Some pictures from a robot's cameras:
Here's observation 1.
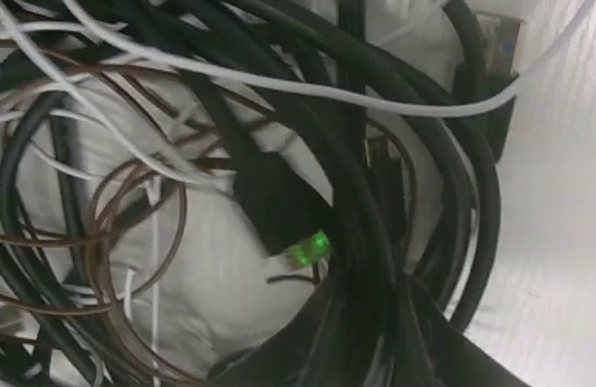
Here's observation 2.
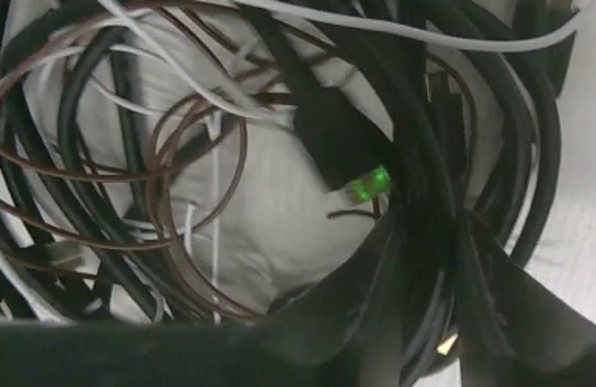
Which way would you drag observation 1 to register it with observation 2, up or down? up
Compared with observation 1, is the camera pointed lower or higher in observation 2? lower
